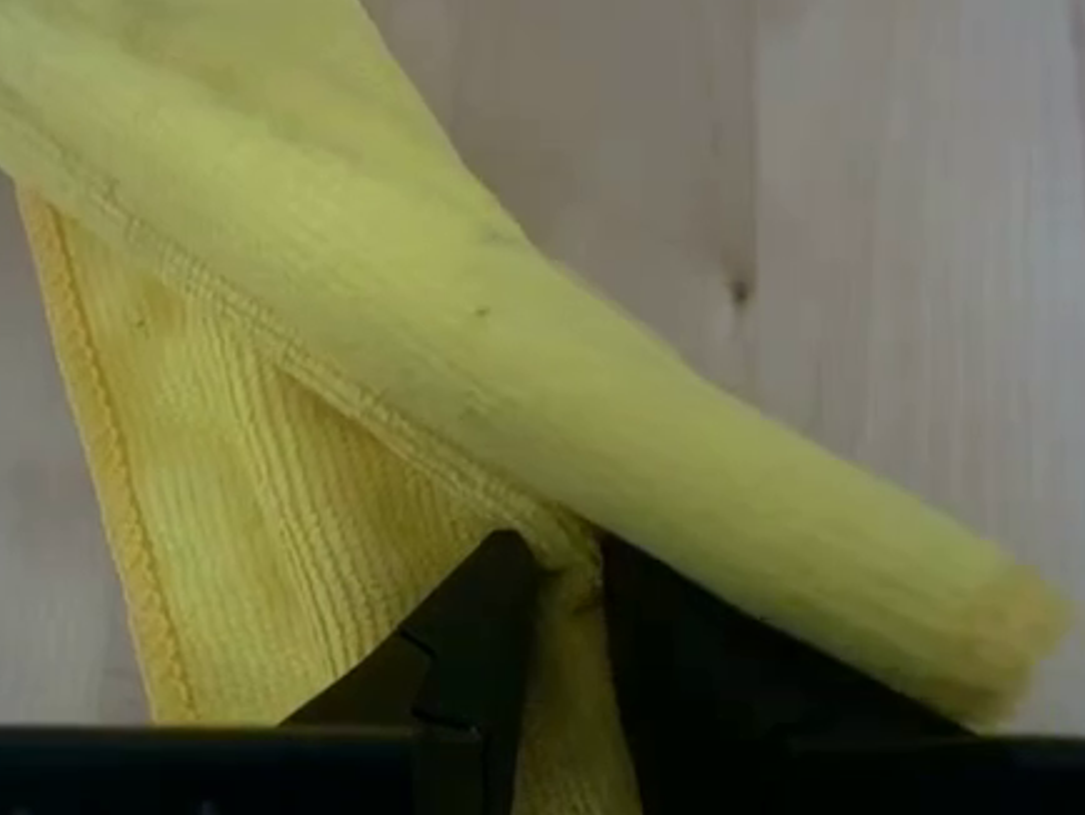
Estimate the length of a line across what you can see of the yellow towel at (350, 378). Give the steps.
Actual span ≈ 7.6 cm
Endpoints: (135, 630), (499, 205)
Span in the image = √((499 - 135)² + (630 - 205)²) = 560 px
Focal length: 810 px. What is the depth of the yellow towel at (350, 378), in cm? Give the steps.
Depth = focal length · actual span / span in the image = 810 · 7.6 / 560 = 11.0 cm
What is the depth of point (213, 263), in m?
0.114
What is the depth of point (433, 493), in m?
0.109
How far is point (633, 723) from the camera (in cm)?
9.0
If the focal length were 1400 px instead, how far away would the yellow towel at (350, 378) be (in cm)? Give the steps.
Depth = focal length · actual span / span in the image = 1400 · 7.6 / 560 = 19.0 cm
